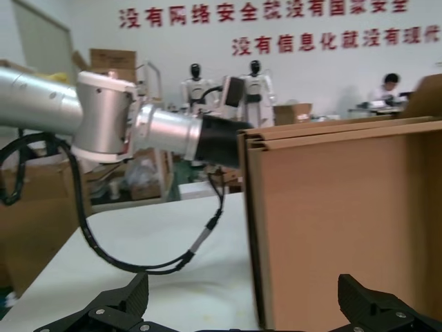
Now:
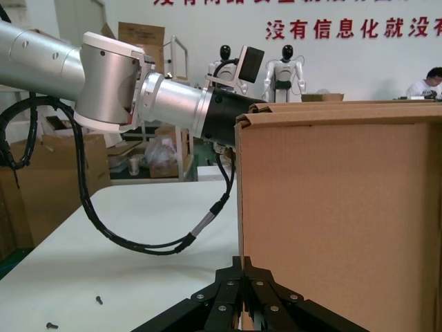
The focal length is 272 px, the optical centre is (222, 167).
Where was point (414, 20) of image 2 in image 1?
[366, 32]
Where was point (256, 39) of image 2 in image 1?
[224, 56]
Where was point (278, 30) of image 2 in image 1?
[244, 47]
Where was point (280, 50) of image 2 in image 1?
[247, 65]
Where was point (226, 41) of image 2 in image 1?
[195, 60]
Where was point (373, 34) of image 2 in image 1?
[331, 46]
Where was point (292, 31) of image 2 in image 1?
[257, 47]
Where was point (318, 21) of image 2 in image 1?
[281, 36]
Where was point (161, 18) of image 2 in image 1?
[129, 40]
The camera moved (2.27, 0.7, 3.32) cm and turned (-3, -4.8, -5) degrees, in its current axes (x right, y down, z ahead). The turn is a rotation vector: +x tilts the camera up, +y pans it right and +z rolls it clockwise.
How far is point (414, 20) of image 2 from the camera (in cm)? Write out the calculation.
In image 1: (366, 32)
Lens distortion: small
Without the rotation = (366, 32) rotated by (3, 4.8, 5) degrees = (414, 21)
Parallax in y = 21 - 20 = 1 px, too small to triangulate
Depth ≈ 384.2 cm
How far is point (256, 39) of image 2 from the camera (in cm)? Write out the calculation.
In image 1: (224, 56)
Lens distortion: small
Without the rotation = (224, 56) rotated by (3, 4.8, 5) degrees = (258, 40)
Parallax in x = 258 - 256 = 2 px, too small to triangulate
Depth ≈ 397.8 cm
